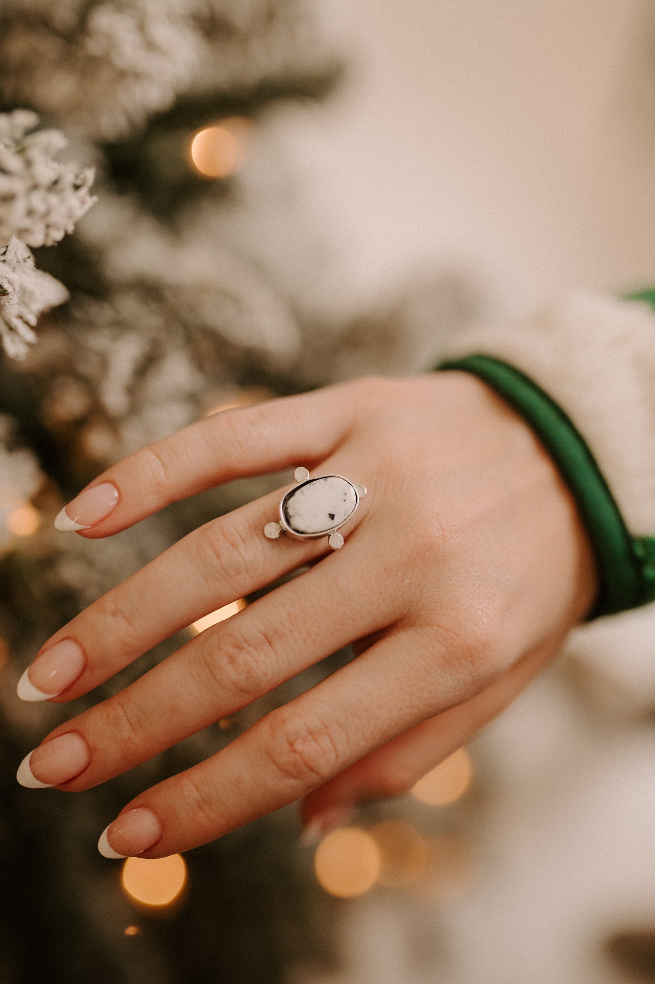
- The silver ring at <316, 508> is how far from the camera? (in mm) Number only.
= 142
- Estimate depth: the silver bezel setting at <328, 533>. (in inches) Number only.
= 5.7
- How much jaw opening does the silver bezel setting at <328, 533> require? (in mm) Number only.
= 20
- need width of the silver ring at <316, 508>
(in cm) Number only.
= 2.0
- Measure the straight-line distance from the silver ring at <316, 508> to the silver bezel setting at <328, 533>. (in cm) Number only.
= 0.7
